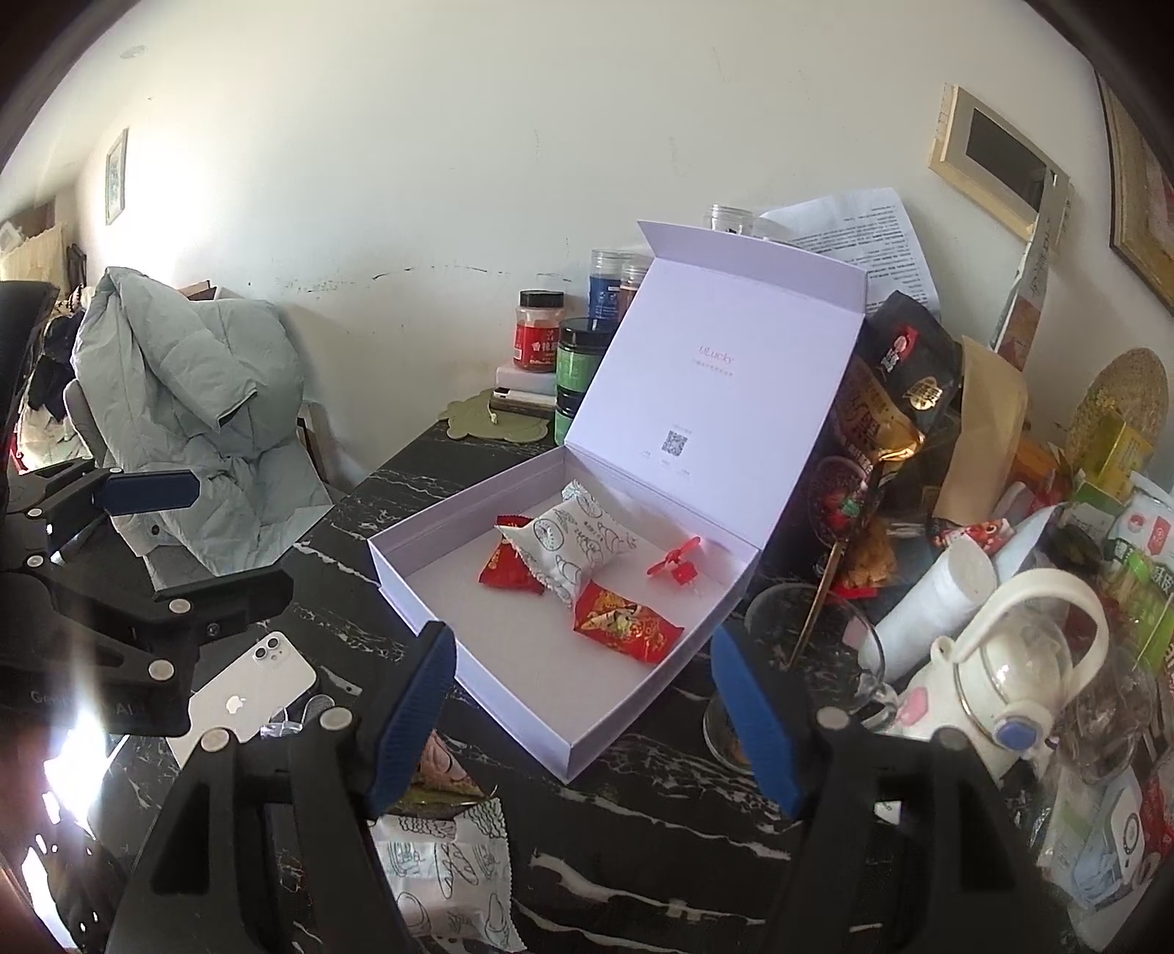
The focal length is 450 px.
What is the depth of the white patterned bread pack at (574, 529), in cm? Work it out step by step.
Real size ~ 8.0 cm
Opposite edges: (531, 572), (600, 504)
Apparent size = sqrt((600 - 531)**2 + (572 - 504)**2) = 97 px
Depth = focal length * real size / apparent size = 450 * 8.0 / 97 = 37.1 cm
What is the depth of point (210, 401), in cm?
56.5
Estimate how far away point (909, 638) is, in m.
0.260
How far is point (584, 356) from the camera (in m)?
0.472
